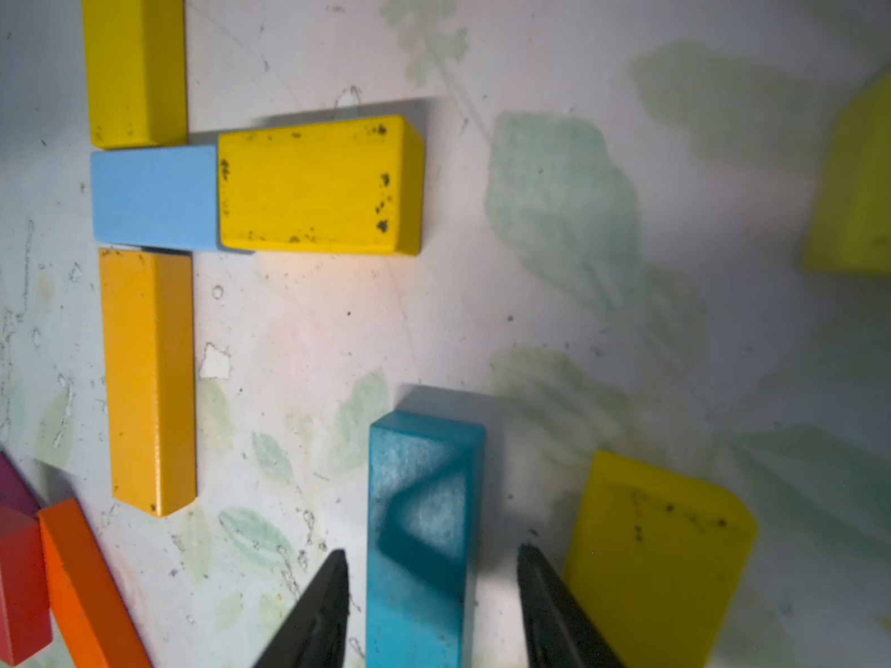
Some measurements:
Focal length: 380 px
jaw tips to the yellow bar block at x=136, y=66 forward along the gripper's pointing direction: 7.8 cm
fingertip-nearest of the teal block at x=427, y=453, the stubby yellow block at x=319, y=187: the teal block
required lateral move for the yellow bar block at x=136, y=66: left
